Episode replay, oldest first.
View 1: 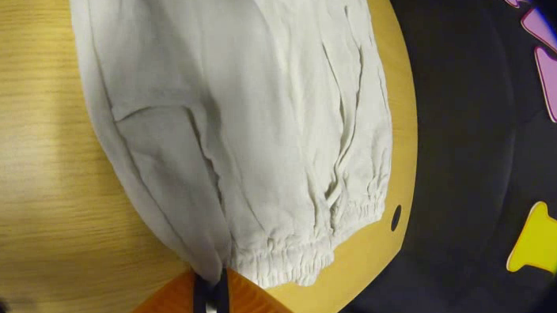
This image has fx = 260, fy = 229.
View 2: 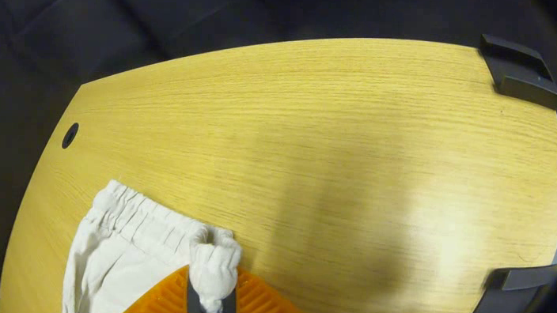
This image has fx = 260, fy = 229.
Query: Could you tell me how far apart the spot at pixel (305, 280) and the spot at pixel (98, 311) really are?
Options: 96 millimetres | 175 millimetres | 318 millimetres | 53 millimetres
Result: 175 millimetres
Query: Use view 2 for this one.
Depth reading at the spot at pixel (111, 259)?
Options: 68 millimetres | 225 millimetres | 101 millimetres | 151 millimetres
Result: 151 millimetres
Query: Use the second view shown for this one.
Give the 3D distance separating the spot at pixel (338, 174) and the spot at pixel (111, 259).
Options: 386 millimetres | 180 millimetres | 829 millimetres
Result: 180 millimetres
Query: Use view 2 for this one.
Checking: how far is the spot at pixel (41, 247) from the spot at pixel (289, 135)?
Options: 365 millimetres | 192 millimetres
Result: 365 millimetres
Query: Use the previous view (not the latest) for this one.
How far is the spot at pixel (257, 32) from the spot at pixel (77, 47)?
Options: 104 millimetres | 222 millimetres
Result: 104 millimetres
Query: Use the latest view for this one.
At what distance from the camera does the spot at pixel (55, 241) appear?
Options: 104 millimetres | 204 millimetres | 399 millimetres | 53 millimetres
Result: 204 millimetres
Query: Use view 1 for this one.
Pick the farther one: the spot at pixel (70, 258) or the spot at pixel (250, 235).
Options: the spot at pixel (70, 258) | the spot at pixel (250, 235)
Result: the spot at pixel (250, 235)
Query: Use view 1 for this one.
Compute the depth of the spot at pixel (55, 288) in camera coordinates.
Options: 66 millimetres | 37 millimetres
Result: 66 millimetres
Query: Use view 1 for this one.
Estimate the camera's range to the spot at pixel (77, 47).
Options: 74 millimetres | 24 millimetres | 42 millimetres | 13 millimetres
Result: 74 millimetres
